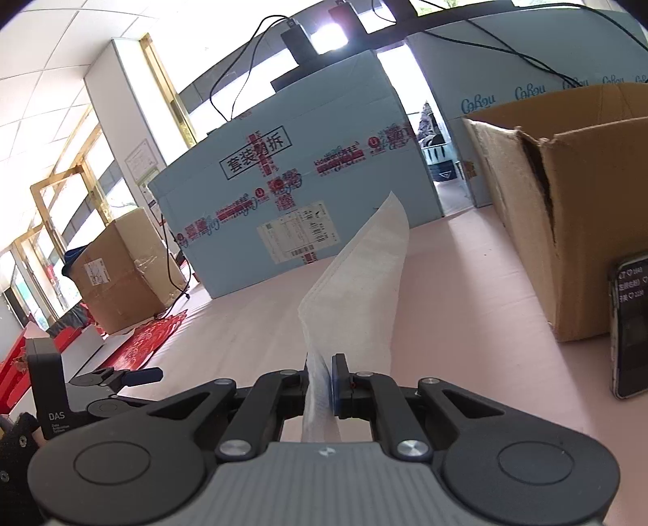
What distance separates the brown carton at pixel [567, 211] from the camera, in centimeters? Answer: 9.8
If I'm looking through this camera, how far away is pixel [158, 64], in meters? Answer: 1.728
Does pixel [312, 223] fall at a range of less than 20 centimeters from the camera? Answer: Nope.
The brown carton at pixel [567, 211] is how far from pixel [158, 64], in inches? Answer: 113.0
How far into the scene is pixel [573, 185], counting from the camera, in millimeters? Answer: 89
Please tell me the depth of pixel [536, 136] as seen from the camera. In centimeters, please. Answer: 29.4
